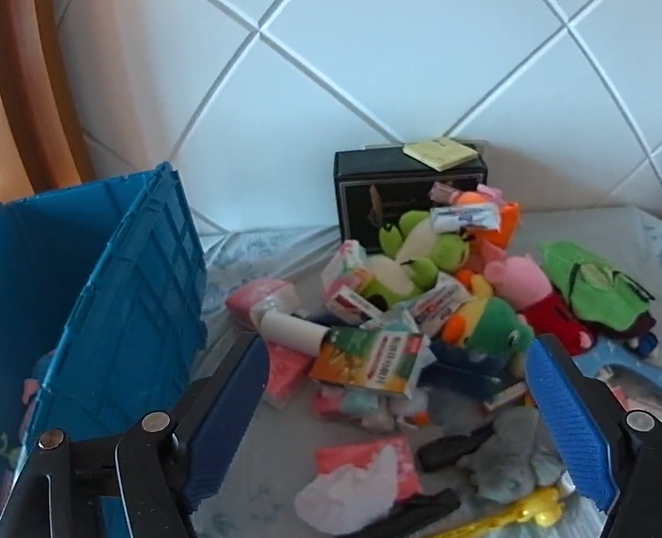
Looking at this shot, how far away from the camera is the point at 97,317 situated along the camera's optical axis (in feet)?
1.094

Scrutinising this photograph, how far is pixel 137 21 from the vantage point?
2.047 ft

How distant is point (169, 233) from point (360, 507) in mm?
401

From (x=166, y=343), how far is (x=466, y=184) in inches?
21.68

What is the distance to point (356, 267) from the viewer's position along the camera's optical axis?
1.966ft

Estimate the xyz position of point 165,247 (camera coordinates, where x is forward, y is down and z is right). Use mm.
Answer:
(487, -24, -213)

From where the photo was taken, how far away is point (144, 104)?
74.1 cm

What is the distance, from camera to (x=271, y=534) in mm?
431

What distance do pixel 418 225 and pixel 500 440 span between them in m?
0.362

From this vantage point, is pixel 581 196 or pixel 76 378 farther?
pixel 581 196

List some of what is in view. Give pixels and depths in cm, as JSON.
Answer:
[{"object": "blue crate", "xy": [100, 306], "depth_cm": 34.3}]

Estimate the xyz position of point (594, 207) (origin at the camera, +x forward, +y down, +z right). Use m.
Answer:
(0.830, -0.141, 0.642)

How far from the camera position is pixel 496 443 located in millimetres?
420

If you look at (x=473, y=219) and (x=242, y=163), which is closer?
(x=473, y=219)

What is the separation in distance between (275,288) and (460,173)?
37.5 centimetres

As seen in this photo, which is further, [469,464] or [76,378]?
[469,464]

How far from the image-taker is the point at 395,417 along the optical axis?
1.673 ft

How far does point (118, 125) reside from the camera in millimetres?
771
